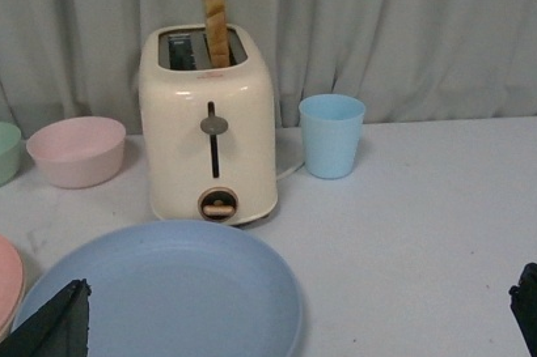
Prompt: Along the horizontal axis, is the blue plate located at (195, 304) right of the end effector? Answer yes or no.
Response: No.

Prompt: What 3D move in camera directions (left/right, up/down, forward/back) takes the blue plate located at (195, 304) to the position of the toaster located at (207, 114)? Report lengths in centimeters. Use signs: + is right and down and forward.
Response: +0.9, -16.7, +2.4

